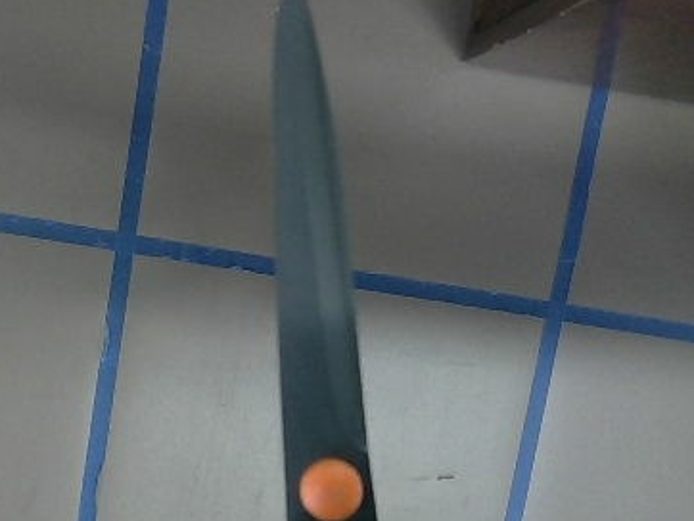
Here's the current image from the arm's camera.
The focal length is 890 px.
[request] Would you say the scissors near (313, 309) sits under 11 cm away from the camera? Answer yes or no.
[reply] No.
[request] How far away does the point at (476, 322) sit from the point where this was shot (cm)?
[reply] About 49.6 cm.
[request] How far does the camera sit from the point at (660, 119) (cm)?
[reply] About 50.6 cm.
